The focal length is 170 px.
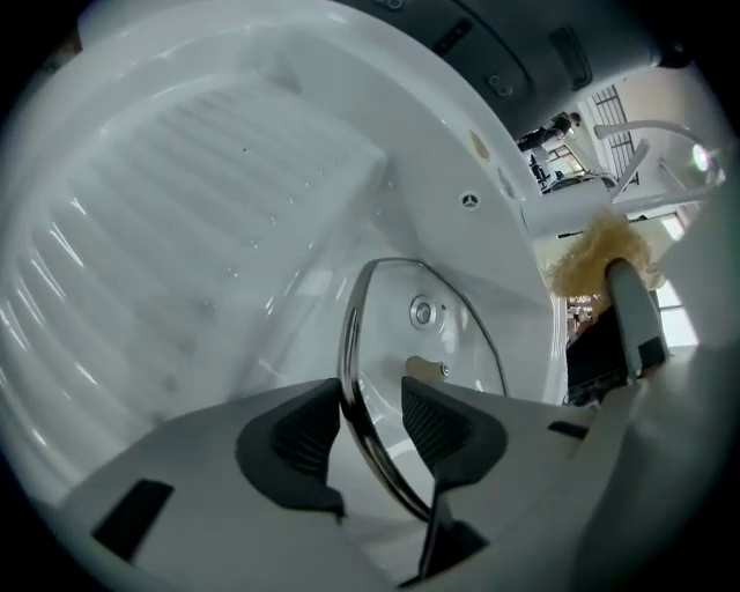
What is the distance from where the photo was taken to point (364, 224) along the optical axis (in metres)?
0.21

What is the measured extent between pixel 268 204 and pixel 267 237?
0.02m

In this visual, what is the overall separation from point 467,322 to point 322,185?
33.4cm

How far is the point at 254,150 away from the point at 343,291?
154 millimetres

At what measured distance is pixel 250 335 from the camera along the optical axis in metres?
0.07

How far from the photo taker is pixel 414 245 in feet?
0.82

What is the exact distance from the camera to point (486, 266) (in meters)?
0.24

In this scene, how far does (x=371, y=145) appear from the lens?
136mm

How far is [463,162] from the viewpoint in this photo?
0.441ft

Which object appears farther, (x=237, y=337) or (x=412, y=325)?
(x=412, y=325)

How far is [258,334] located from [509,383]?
0.39 meters

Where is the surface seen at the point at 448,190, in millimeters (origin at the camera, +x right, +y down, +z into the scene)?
(85, -114, 165)

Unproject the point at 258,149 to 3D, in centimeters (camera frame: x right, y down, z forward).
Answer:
(-6.8, -8.7, 7.6)

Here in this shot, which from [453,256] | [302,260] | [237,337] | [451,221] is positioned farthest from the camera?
[453,256]

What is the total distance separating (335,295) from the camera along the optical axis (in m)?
0.19

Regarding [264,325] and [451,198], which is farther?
[451,198]

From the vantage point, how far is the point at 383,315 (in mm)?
237

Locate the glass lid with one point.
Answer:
(430, 337)
